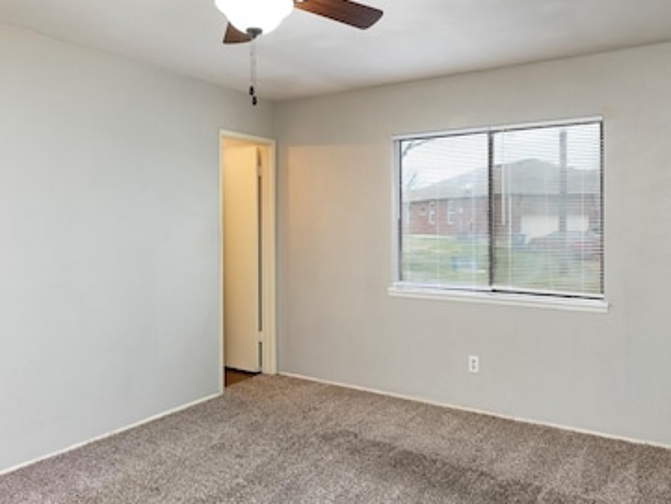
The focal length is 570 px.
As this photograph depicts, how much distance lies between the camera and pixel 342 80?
14.2 ft

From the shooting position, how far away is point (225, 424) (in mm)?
3967

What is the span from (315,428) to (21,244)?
2158 mm

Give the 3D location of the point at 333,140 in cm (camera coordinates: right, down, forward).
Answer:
(-2, -95, 480)

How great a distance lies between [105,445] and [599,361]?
10.4 ft

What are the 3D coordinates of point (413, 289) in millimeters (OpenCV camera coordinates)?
(617, 289, 4528)

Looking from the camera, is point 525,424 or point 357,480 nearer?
point 357,480

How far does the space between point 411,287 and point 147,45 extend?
258 centimetres

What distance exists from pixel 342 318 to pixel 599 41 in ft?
9.16

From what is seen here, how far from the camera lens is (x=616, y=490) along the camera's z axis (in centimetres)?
301

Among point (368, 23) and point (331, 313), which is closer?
point (368, 23)

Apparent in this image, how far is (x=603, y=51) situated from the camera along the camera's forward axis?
356 centimetres

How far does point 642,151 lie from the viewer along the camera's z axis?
3.51 meters

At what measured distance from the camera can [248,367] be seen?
17.6ft

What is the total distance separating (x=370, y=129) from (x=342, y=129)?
0.27m

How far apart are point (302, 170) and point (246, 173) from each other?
0.59 meters

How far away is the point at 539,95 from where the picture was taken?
12.6ft

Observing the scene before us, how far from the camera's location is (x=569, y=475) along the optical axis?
3175 mm

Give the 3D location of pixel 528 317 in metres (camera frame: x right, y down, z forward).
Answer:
(1.33, 0.44, 3.96)

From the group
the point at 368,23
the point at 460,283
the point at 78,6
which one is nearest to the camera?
the point at 368,23

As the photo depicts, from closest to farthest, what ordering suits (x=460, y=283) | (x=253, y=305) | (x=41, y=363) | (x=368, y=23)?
(x=368, y=23), (x=41, y=363), (x=460, y=283), (x=253, y=305)

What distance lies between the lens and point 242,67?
3943 mm

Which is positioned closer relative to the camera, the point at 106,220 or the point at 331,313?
the point at 106,220
